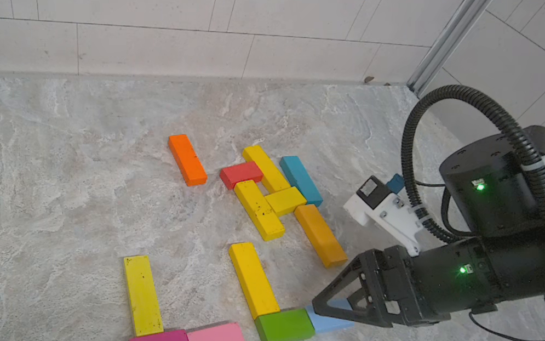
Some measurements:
1. Camera-to-surface at [296, 90] range? Tell me briefly.
Maybe 77 centimetres.
2. Camera-to-surface at [302, 119] range? Tell me briefly.
Maybe 72 centimetres.
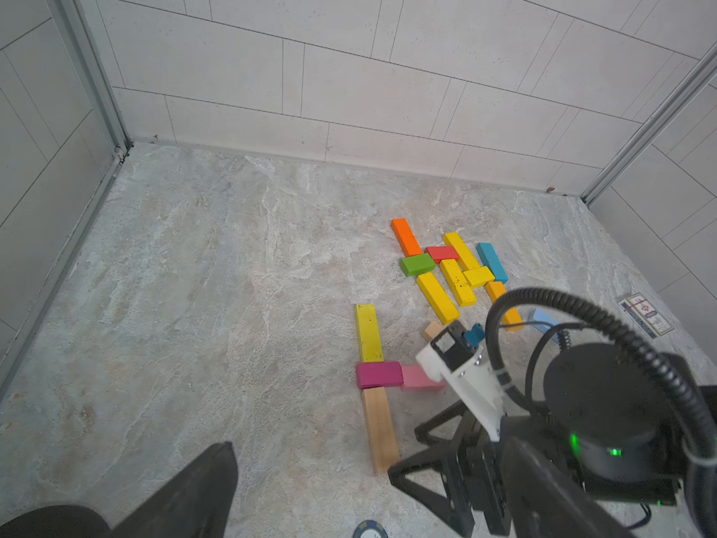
3. Camera-to-surface at [384, 354] range? Tell me briefly.
Maybe 41 centimetres.
4. Camera-to-surface at [523, 336] range? Tell me briefly.
Maybe 48 centimetres.
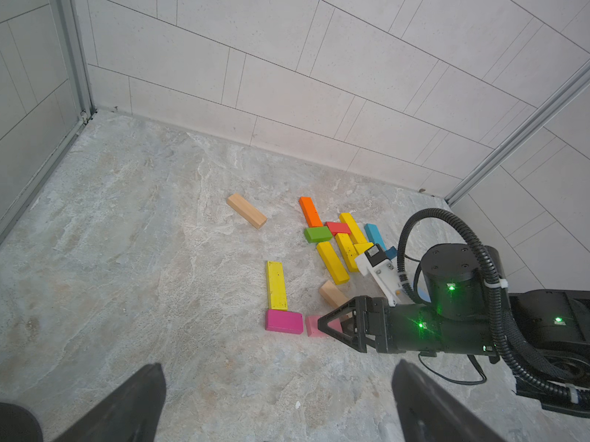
5. Camera-to-surface at [485, 223] range? Tell me briefly.
Maybe 84 centimetres.
6. Camera-to-surface at [85, 407] range? Tell me briefly.
Maybe 24 centimetres.
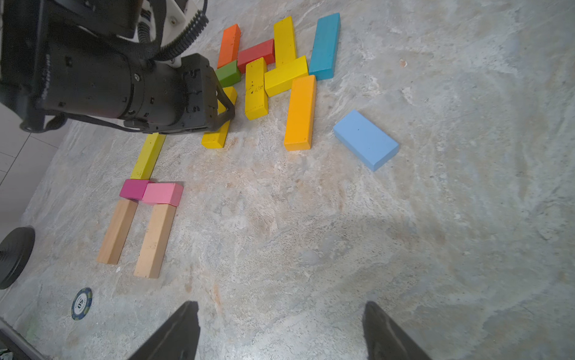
7. Camera-to-surface at [65, 352] range? Tell me briefly.
Maybe 27 centimetres.
8. Camera-to-surface at [185, 157] range? Tell me briefly.
Maybe 32 centimetres.
